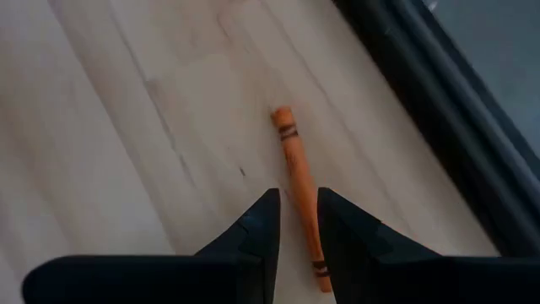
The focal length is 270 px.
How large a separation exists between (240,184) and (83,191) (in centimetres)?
6.6

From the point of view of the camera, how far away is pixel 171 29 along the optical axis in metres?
0.14

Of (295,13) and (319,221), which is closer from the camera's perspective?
(319,221)

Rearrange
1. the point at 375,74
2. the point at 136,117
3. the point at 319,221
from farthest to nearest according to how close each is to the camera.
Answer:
the point at 375,74 > the point at 136,117 > the point at 319,221

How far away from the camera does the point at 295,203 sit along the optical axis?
0.412 feet

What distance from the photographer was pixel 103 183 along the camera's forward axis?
0.12 meters

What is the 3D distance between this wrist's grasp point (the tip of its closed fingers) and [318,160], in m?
0.03

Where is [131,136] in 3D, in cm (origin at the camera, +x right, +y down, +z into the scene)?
(-6.4, -0.8, 12.3)

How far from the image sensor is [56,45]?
0.418ft

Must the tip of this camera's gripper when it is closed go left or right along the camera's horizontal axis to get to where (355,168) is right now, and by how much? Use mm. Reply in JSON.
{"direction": "right", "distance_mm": 30}

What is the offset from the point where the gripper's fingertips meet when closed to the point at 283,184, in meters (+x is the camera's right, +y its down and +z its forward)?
(-0.006, -0.004, 0.018)

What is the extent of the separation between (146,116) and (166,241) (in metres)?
0.06

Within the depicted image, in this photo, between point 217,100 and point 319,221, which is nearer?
point 319,221

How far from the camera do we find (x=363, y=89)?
14.3 centimetres

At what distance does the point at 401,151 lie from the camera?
0.14m

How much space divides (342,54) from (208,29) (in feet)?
0.23

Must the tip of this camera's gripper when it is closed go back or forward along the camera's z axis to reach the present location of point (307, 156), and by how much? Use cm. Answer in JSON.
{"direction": "forward", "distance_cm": 2.2}

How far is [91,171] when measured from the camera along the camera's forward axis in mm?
117

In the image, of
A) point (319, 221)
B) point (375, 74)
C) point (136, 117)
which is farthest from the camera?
point (375, 74)

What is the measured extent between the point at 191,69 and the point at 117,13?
4.8 cm

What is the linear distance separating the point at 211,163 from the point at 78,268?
0.09 metres

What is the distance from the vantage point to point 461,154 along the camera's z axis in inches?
5.01

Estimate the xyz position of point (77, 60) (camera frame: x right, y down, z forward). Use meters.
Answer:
(-0.092, -0.044, 0.127)

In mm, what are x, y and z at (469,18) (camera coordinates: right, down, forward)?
(120, -83, 166)

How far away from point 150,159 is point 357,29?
0.12m

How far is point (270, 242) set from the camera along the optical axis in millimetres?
73

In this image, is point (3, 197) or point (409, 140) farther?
point (409, 140)
